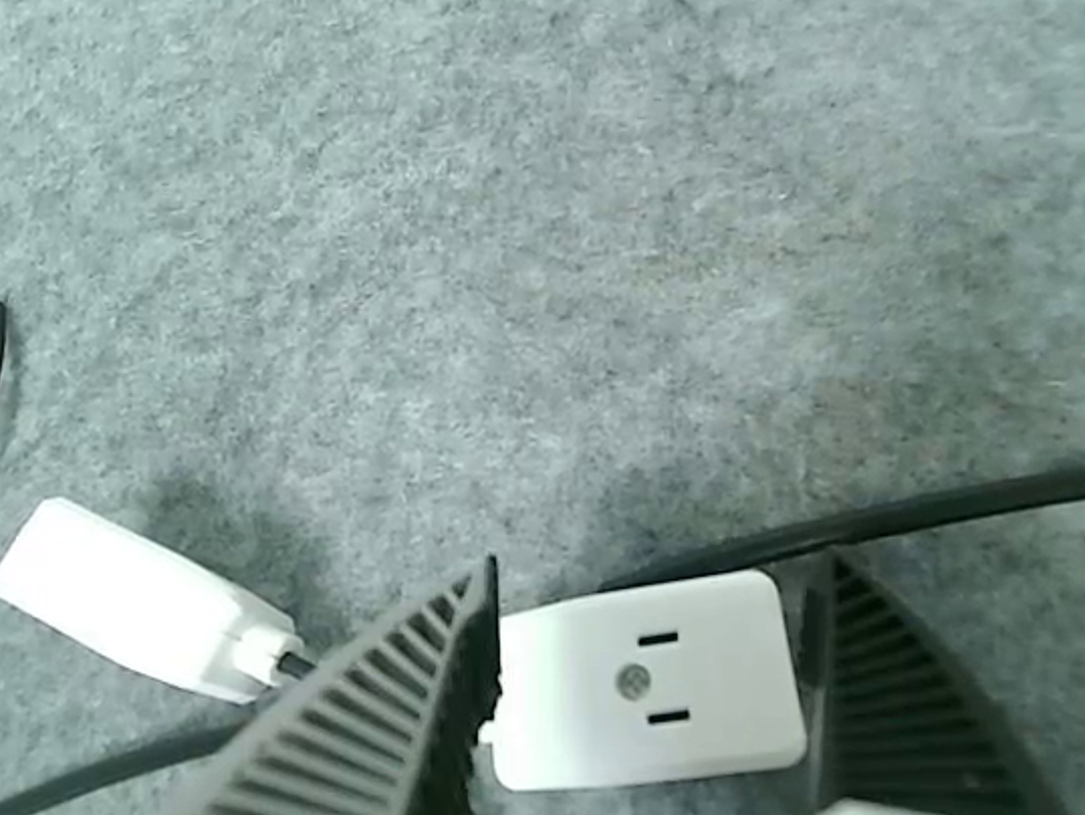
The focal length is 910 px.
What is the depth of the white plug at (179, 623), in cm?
17.0
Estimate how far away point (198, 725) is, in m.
0.181
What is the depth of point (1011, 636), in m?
0.151
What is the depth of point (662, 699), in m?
0.140
